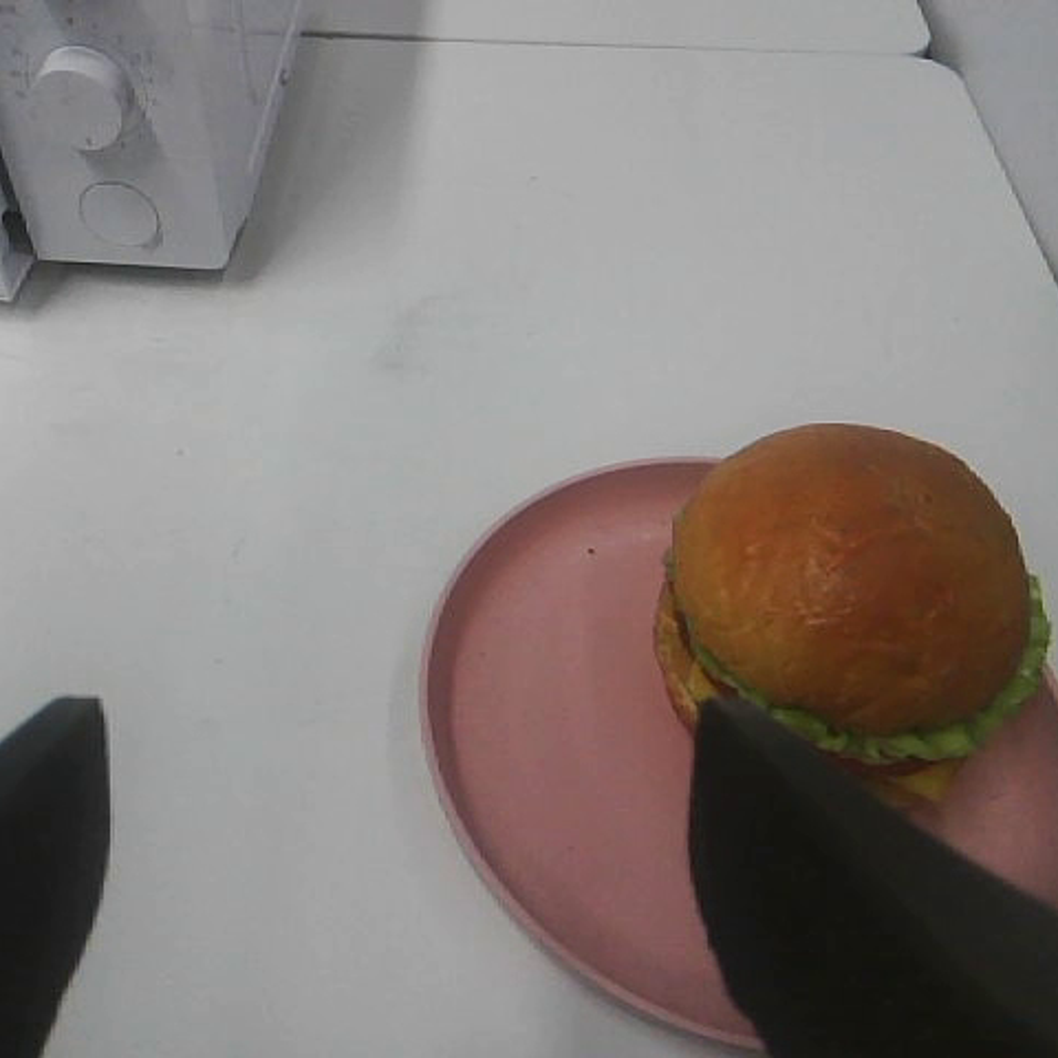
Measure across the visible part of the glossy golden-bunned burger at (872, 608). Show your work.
True size: about 10.9 cm
Edge pixels: (672, 530), (1042, 674)
Size in pixels = sqrt((1042 - 672)^2 + (674 - 530)^2) = 397 px
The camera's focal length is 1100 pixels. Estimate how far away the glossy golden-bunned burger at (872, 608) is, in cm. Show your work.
Distance from the camera = focal length * true size / size in pixels = 1100 * 10.9 / 397 = 30.2 cm
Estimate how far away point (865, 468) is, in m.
0.293
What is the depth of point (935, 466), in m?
0.298
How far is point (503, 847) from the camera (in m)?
0.348
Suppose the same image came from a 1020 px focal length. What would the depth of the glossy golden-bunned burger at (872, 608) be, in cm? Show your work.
Distance from the camera = focal length * true size / size in pixels = 1020 * 10.9 / 397 = 28.0 cm
